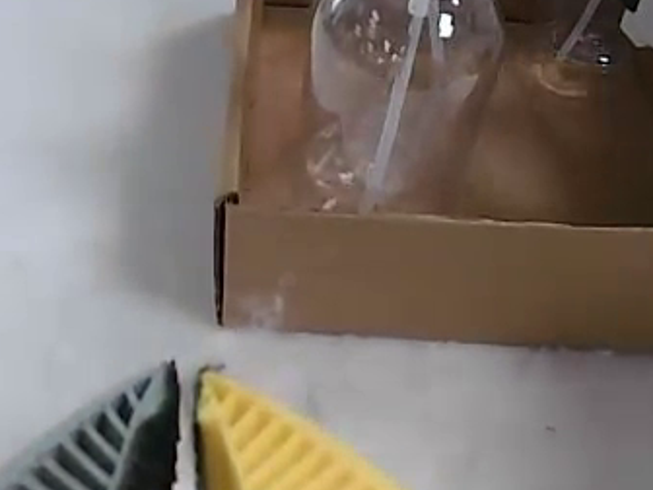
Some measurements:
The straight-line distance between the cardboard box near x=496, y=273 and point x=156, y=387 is 0.12 m.
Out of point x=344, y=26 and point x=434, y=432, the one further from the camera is point x=434, y=432.
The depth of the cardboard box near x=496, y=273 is 0.23 m.
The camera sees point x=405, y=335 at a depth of 0.25 m.
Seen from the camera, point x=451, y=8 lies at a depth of 0.19 m.
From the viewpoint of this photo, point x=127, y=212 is 0.28 m away.
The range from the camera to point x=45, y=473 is 0.10 m.
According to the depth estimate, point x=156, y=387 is 0.12 m from the camera.
